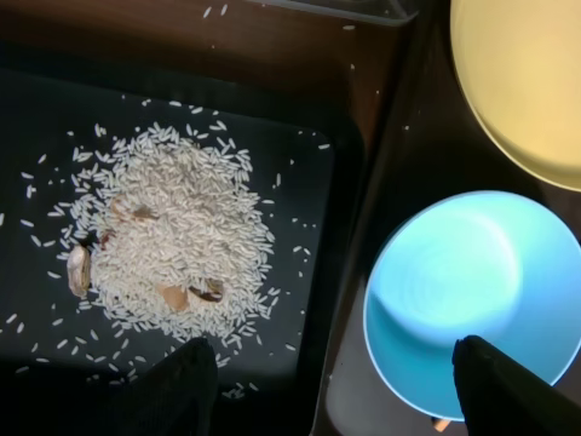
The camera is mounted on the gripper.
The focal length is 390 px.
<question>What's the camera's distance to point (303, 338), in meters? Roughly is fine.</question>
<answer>0.24 m.</answer>
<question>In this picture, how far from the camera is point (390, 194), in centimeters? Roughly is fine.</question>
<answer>23 cm.</answer>
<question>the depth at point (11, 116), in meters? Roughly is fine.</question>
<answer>0.22 m.</answer>
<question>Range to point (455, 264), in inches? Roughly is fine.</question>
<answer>9 in.</answer>
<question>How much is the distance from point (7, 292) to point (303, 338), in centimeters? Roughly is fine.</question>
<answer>17 cm.</answer>
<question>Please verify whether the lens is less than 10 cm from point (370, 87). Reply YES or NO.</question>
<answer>NO.</answer>
